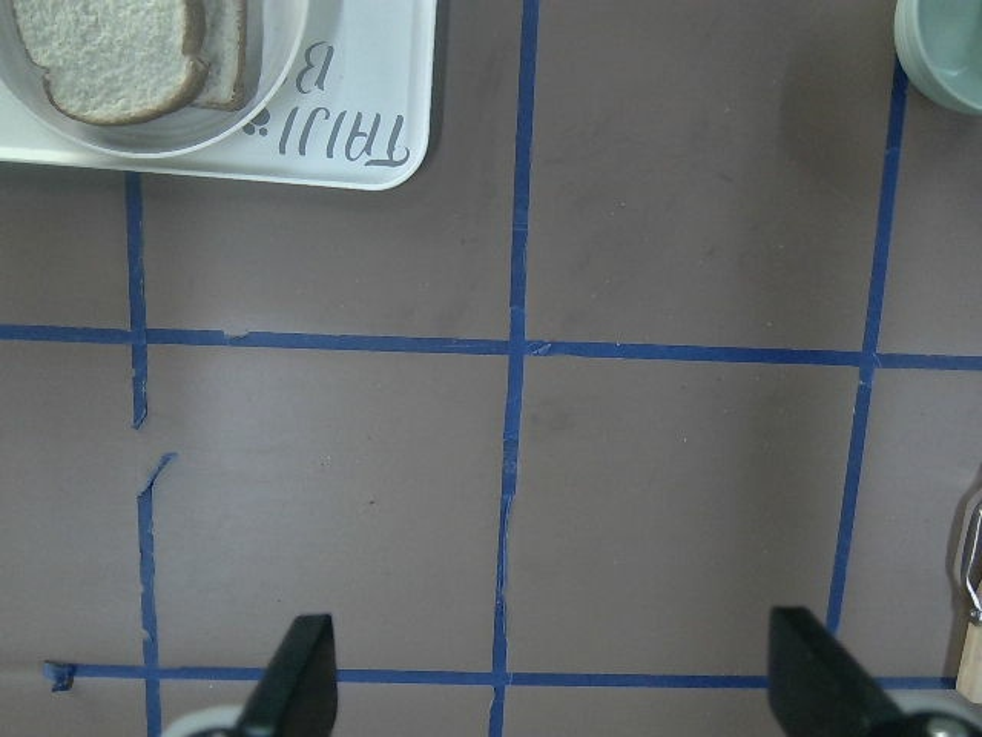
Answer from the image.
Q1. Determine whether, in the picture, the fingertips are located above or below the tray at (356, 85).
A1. below

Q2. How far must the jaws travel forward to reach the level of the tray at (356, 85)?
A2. 30.1 centimetres

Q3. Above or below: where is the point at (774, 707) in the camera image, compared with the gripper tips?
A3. below

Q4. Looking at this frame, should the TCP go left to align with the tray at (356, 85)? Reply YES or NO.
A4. YES

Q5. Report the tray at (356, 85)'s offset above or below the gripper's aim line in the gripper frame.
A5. 19.9 centimetres up

